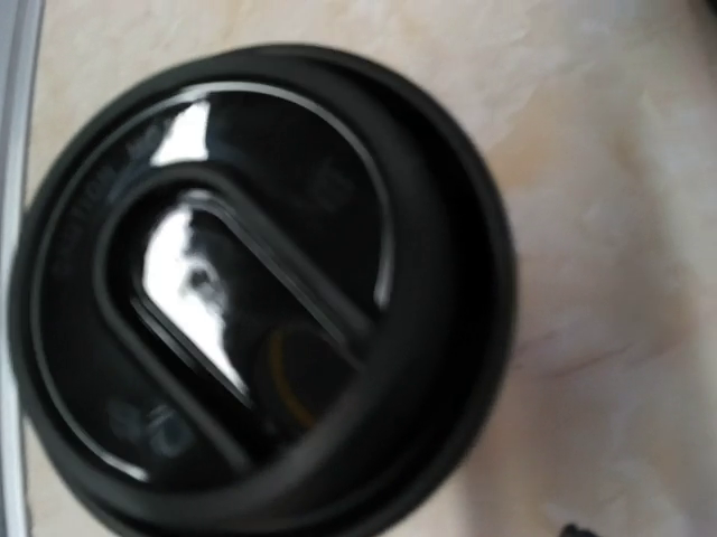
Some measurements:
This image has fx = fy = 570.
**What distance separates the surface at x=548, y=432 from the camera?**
Somewhere near 0.173 m.

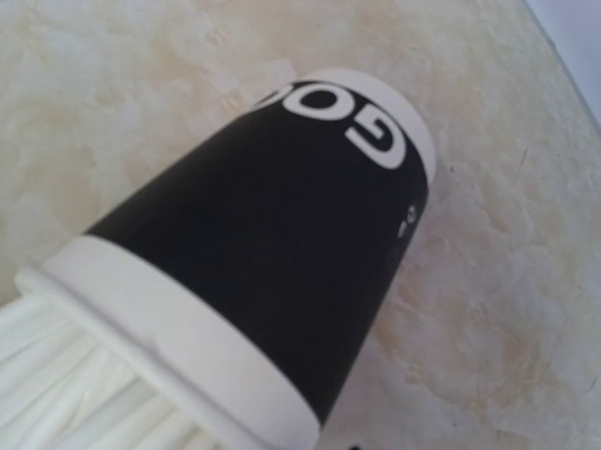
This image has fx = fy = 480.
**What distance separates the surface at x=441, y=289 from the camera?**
Somewhere near 0.212 m.

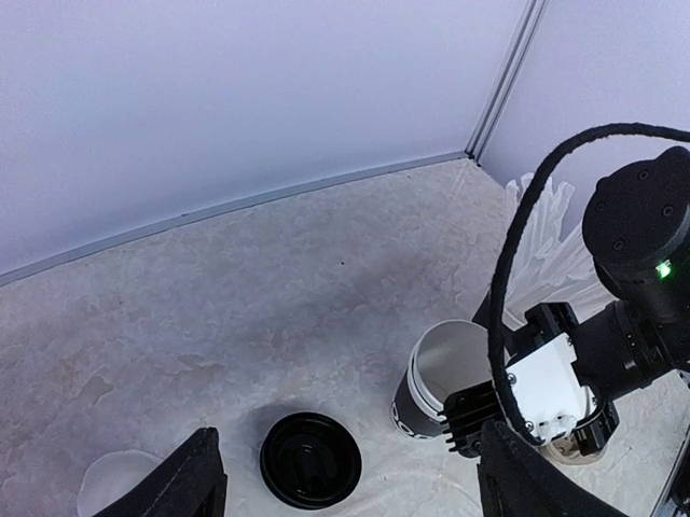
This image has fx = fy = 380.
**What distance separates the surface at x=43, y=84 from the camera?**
Somewhere near 0.285 m.

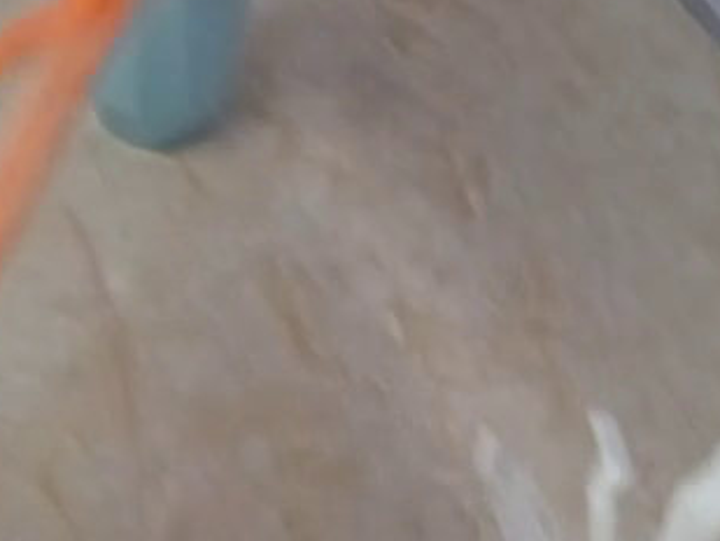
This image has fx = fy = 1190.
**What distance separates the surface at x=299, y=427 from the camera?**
Somewhere near 0.497 m.

